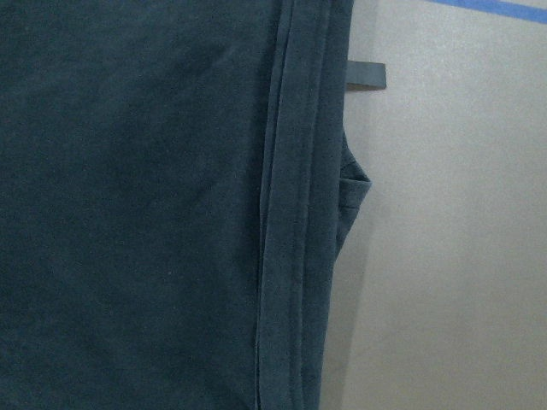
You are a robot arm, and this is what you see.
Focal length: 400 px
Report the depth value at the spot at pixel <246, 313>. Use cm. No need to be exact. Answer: 21 cm
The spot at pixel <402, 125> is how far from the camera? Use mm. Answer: 238 mm
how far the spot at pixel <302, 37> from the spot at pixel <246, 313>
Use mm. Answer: 166 mm
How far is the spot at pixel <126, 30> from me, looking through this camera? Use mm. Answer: 248 mm
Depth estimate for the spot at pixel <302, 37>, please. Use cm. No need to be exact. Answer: 24 cm
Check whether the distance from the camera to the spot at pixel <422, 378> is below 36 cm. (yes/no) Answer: Yes
